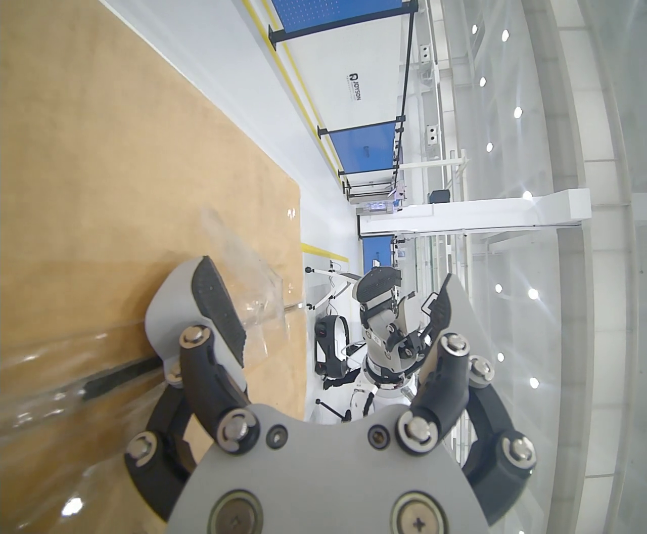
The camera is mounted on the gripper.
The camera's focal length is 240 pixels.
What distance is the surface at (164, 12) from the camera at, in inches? 36.3 in
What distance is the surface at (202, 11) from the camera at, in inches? 45.4 in
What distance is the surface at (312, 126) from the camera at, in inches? 119.6 in
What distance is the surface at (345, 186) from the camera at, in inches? 205.6 in
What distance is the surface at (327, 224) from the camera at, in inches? 149.4 in
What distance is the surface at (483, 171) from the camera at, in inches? 262.6 in
